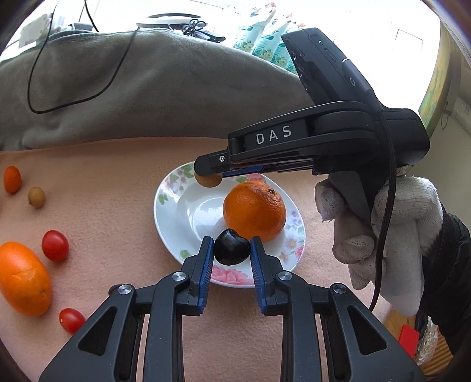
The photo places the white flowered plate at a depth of 18 centimetres.
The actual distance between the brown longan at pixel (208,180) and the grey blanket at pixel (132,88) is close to 18 centimetres.
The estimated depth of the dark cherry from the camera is 11 centimetres.
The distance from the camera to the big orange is 18 centimetres.
